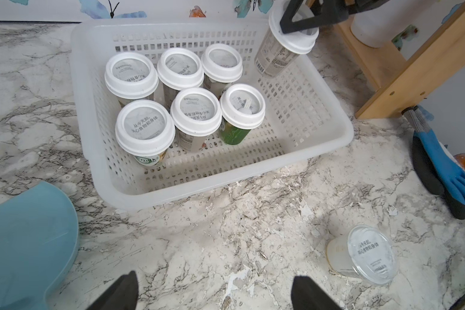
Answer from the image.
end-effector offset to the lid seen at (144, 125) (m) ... 0.085 to the left, then 0.023 up, then 0.180 forward
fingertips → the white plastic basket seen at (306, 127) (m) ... 0.303
